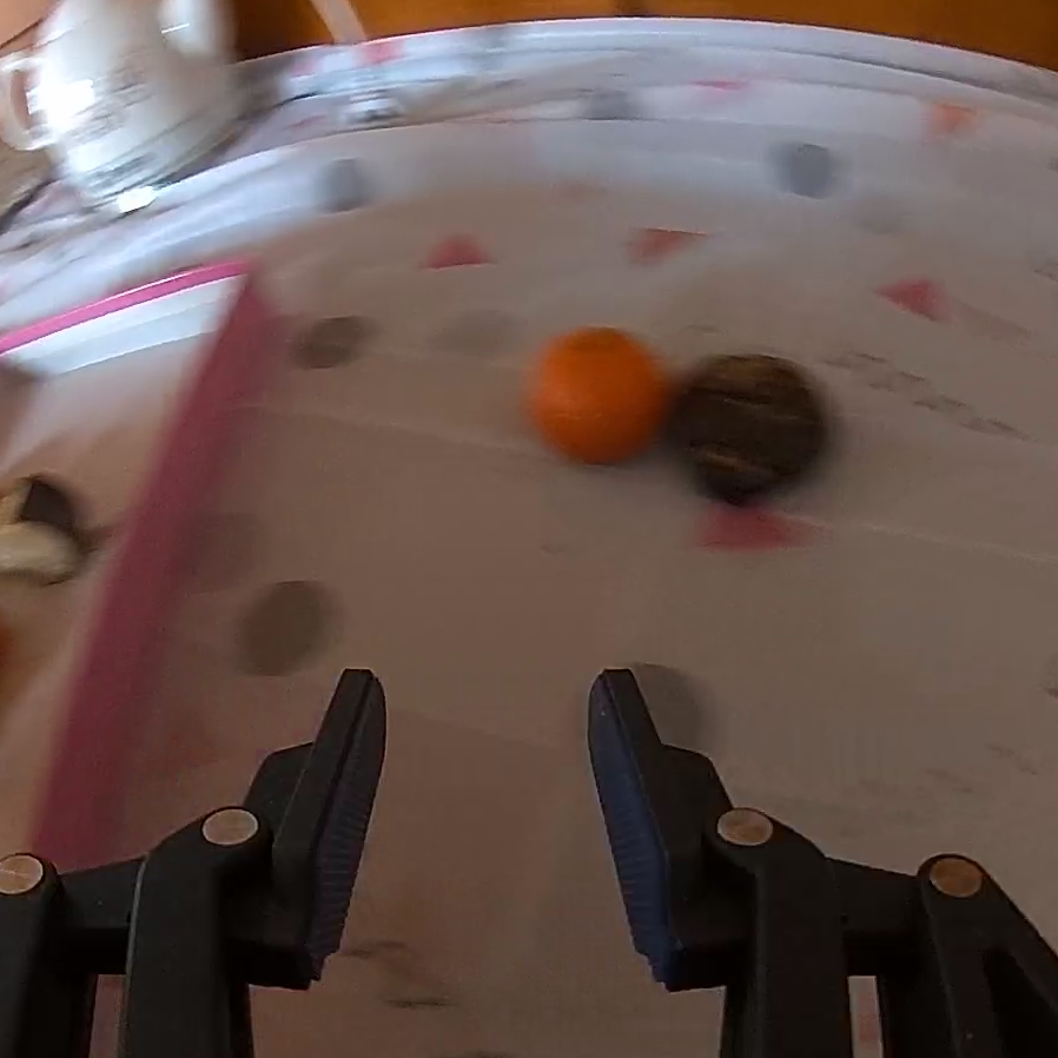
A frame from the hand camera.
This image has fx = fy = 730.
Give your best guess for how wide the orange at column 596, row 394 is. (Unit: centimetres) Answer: It measures about 3.8 centimetres.
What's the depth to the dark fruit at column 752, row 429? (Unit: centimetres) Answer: I'd say 18.0 centimetres.
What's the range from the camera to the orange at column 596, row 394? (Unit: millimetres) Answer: It's about 191 millimetres away.
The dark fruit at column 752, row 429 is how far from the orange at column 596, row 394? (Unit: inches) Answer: ~1.7 inches
